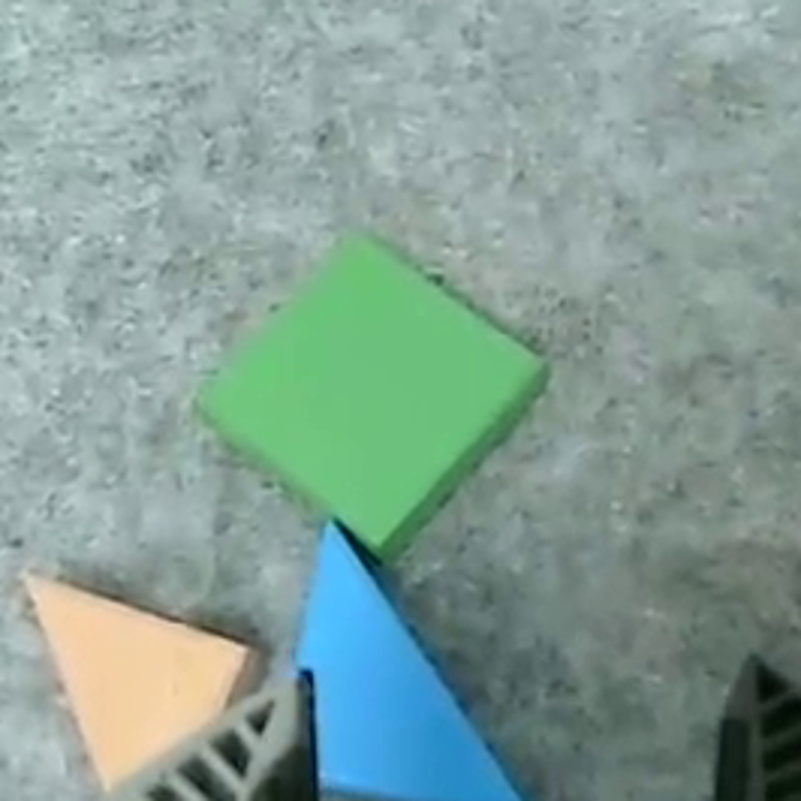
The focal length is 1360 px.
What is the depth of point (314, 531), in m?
0.17
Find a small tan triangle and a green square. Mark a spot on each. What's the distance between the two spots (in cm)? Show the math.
Small tan triangle: at (127, 673), depth ≈ 16.2 cm
Green square: at (374, 389), depth ≈ 17.1 cm
Gap across the image ≈ 4.5 cm
Depth gap = 17.1 - 16.2 = 0.9 cm
Total distance = sqrt(gap across the image^2 + depth gap^2) = sqrt(4.5^2 + 0.9^2) = 4.6 cm
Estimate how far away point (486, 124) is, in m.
0.19
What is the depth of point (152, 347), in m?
0.19
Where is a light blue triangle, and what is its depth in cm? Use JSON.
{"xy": [386, 706], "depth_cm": 15.8}
